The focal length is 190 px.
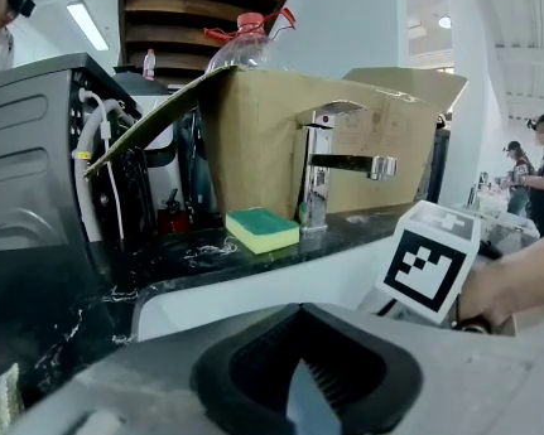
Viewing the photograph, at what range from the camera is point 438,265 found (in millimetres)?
106

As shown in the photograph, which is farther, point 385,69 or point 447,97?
point 385,69

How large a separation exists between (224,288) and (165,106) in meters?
0.216

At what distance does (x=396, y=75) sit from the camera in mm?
531

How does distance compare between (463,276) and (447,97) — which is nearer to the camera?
(463,276)

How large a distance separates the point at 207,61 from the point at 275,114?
1986 mm

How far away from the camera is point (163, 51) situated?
130.5cm

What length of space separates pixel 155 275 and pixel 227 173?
215 mm

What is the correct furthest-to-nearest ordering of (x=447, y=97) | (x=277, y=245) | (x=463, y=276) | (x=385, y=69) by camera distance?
(x=385, y=69)
(x=447, y=97)
(x=277, y=245)
(x=463, y=276)

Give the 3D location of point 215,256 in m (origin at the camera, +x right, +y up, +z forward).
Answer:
(-0.062, -0.043, 0.203)

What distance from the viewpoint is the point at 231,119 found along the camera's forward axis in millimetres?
267

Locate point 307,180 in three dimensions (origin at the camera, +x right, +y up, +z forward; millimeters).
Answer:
(47, 49, 250)

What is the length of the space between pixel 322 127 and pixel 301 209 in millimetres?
118

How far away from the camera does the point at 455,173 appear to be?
91.3 cm

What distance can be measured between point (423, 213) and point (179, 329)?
0.839 ft

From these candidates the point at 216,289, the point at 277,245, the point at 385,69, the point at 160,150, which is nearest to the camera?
the point at 216,289

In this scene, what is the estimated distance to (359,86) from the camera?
25.4cm

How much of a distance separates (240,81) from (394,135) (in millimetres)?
322

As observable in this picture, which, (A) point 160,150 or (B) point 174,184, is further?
(B) point 174,184

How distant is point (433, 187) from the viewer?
1.095 meters

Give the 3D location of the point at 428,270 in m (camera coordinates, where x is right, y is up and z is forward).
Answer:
(0.114, -0.041, 0.112)

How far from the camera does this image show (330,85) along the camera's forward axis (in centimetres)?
24.2

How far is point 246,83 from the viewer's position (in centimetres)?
22.2
